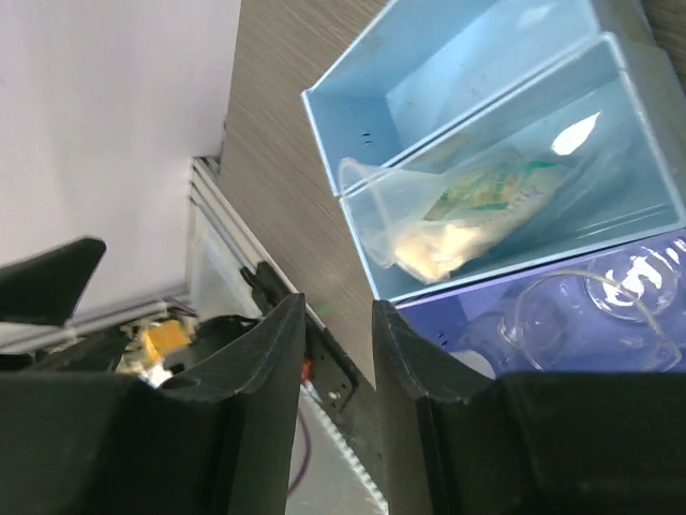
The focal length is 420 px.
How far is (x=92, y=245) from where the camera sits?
280 mm

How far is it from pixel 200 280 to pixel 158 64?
1.125 feet

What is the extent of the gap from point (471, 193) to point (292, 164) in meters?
0.237

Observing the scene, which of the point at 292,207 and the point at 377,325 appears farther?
the point at 292,207

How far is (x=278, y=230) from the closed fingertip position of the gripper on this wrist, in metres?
0.352

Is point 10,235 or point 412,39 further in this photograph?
point 10,235

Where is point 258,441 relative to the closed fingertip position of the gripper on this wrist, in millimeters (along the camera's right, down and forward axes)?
(-12, 14, -77)

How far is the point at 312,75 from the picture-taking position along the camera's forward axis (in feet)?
1.247

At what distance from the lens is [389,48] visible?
25.2cm

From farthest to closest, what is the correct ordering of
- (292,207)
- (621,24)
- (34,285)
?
(292,207) > (34,285) > (621,24)

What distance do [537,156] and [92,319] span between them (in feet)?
2.337

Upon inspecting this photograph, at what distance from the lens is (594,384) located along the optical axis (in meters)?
0.033

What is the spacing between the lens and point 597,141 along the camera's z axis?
22.0 cm

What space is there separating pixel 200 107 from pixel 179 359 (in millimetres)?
349

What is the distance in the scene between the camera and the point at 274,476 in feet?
0.288

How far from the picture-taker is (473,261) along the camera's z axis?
0.773ft

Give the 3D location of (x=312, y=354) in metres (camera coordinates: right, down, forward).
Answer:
(-0.037, 0.112, 0.483)

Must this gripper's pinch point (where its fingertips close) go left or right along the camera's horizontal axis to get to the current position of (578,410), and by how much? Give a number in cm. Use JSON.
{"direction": "right", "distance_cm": 2.1}

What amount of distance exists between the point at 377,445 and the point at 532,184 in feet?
1.084

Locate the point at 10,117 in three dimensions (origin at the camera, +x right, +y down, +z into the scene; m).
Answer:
(-0.362, -0.151, 0.450)

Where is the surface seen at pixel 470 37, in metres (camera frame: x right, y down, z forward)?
(0.077, -0.134, 0.254)

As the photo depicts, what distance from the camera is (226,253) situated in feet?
1.972

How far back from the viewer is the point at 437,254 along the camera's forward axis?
227 mm

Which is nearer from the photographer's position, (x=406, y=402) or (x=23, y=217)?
(x=406, y=402)

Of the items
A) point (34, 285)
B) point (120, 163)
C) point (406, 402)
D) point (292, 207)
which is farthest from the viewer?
point (120, 163)

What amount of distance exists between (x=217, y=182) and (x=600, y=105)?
484mm

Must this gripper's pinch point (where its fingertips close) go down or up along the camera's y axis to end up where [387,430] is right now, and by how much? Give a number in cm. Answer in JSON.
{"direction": "down", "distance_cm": 1.9}
